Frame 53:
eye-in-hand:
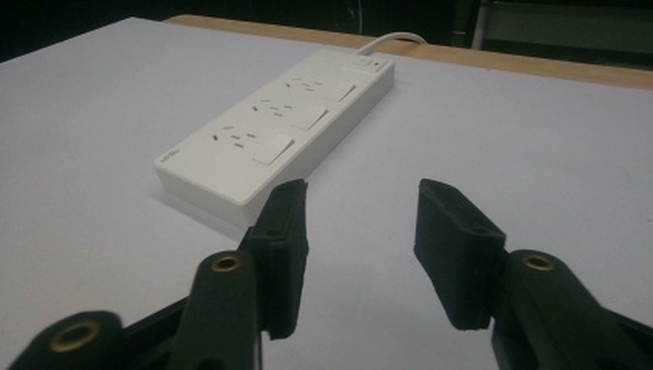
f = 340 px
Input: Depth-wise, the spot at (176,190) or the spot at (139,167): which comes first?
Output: The spot at (176,190), I think.
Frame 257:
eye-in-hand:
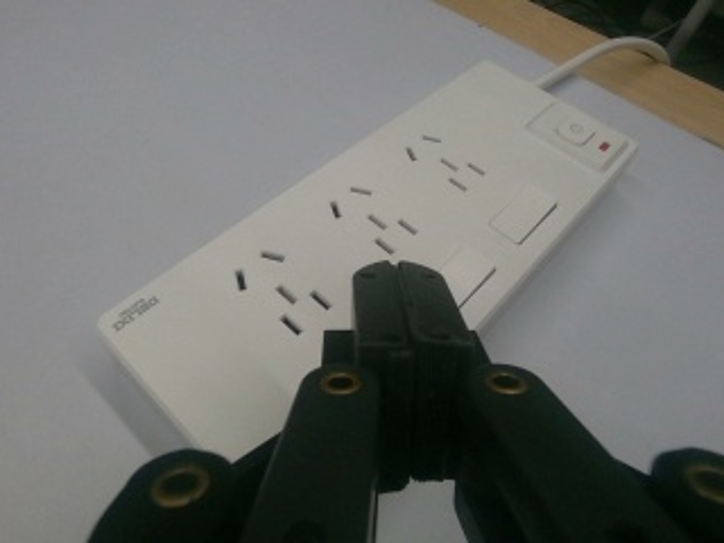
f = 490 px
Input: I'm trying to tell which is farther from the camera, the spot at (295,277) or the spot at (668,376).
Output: The more distant is the spot at (668,376).
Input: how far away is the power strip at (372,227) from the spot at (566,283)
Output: Roughly 8.8 cm in a straight line.
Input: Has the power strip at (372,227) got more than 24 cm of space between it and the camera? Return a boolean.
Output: false
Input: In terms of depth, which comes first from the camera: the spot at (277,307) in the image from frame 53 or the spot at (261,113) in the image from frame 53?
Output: The nearer one is the spot at (277,307) in the image from frame 53.
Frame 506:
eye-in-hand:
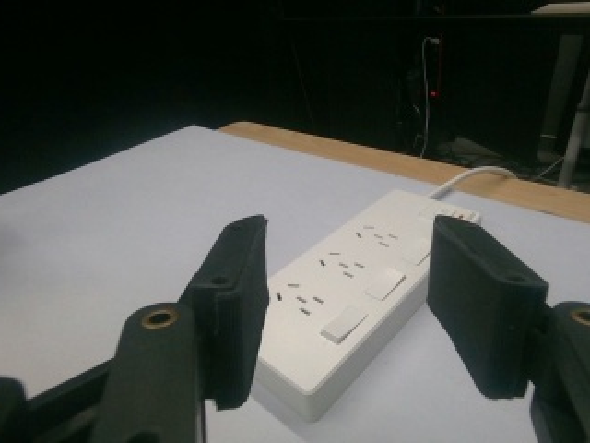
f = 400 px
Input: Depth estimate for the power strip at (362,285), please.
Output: Roughly 26.7 cm from the viewpoint.
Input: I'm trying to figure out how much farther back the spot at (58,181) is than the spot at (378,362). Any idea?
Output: My estimate is 30.0 cm.
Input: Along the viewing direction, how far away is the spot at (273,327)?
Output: It's 24.4 cm away.
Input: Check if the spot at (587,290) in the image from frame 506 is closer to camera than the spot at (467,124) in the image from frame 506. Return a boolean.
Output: true
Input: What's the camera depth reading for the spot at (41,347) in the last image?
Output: Depth: 28.1 cm.
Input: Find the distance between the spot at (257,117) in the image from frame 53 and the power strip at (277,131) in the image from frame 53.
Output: Just about 2.7 cm.
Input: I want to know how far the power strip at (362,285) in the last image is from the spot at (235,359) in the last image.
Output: Straight line: 20.2 cm.
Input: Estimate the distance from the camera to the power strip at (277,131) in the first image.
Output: It's 24.2 cm away.
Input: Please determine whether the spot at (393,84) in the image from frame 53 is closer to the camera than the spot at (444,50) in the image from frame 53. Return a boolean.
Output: true
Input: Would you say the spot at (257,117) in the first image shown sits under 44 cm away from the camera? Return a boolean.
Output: true
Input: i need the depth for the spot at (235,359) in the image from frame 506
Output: It's roughly 7.4 cm from the lens.
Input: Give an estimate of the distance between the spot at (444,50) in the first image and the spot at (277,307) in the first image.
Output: ~45.5 cm
